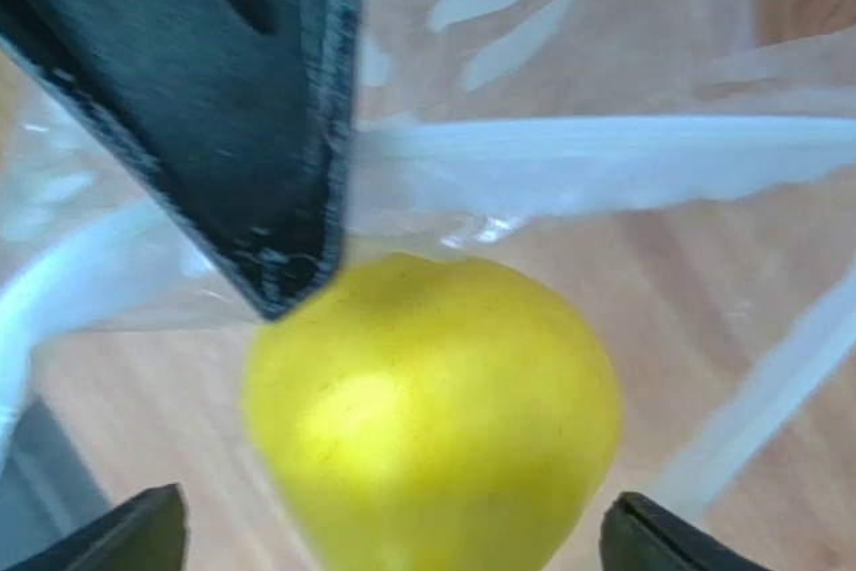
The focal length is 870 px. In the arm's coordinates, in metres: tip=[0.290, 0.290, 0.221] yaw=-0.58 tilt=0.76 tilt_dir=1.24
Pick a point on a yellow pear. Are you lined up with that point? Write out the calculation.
Yellow pear: pixel (431, 470)
Where the gripper would land if it went straight down: (388, 505)
Offset right in the picture ≈ 0.007 m
Offset up in the picture ≈ 0.006 m
Picture right, in the arm's axes = (cos(yaw), sin(yaw)) = (cos(-0.58), sin(-0.58)) = (0.836, -0.548)
Picture up, in the arm's axes = (-sin(yaw), cos(yaw)) = (0.548, 0.836)
Move = offset right × picture right + offset up × picture up = 0.007 × (0.836, -0.548) + 0.006 × (0.548, 0.836) = (0.009, 0.001) m
Target = tip + move = (0.290, 0.290) + (0.009, 0.001) = (0.299, 0.291) m
Length of the move = √(0.009² + 0.001²) = 0.009 m
Lined up (within 0.02 m)? 0.009 < 0.02, so yes
